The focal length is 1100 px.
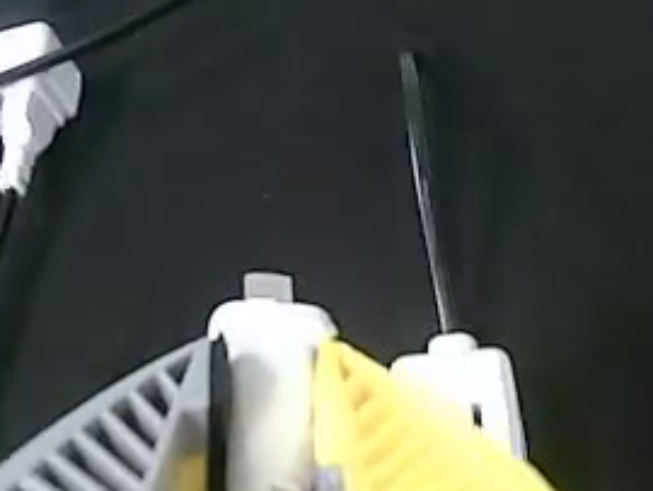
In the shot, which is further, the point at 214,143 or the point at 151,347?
the point at 214,143

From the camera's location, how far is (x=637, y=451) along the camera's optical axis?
10.02 inches

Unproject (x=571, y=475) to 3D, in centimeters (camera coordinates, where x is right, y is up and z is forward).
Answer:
(5.5, -5.2, 25.4)

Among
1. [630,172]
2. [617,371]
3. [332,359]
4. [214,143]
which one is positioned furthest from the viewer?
[214,143]

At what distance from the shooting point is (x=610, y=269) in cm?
28.3

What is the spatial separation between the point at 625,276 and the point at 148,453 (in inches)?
7.80

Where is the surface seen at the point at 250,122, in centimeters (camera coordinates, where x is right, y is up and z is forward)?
(-2.4, 3.9, 34.4)

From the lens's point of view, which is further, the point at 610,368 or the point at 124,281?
the point at 124,281

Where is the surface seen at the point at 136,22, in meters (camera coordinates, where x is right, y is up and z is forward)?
(-0.063, 0.073, 0.357)

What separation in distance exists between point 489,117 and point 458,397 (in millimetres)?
108

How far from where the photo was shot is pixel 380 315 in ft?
0.96

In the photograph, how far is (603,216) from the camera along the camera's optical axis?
0.964 feet

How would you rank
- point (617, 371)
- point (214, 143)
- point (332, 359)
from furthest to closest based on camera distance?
point (214, 143) → point (617, 371) → point (332, 359)

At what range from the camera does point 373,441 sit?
113mm

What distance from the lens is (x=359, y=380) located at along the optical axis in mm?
123

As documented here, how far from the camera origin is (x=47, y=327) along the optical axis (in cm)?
31.4

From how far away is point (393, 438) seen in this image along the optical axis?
0.11 m

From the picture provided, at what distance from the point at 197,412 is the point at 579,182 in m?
0.21

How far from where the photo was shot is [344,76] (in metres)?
0.35

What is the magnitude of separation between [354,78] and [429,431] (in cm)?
24.5

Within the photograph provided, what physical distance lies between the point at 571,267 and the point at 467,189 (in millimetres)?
39

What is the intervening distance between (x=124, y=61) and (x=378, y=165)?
0.11 m
